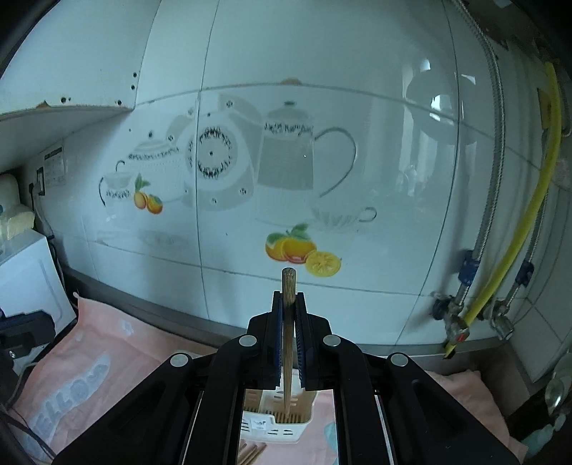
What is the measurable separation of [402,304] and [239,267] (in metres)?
0.247

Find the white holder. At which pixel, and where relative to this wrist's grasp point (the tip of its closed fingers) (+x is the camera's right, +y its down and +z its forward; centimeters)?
[279,416], offset (-0.8, 17.3, 7.9)

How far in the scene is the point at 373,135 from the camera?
21.2 cm

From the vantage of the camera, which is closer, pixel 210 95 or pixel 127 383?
pixel 210 95

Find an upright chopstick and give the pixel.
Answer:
(287, 322)

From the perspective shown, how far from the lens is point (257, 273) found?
30.3 centimetres

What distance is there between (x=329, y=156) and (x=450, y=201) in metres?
0.169

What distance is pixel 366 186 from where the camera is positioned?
23.6cm

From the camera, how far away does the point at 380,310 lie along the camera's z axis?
11.70 inches

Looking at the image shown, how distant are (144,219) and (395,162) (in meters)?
0.363

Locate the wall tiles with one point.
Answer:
[286,179]

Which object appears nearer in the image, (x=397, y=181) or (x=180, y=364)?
(x=180, y=364)

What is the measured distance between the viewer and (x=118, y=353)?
34.0 centimetres

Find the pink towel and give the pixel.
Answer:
(71, 375)

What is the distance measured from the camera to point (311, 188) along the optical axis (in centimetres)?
24.7

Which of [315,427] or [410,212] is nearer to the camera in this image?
[410,212]

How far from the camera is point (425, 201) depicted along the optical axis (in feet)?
0.751

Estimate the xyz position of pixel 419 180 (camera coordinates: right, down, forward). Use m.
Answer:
(0.161, -0.075, 0.221)

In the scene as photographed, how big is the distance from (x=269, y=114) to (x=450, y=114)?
225 millimetres

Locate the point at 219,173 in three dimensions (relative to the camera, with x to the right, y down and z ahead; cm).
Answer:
(-8.1, -8.6, 25.6)

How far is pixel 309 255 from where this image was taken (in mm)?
280
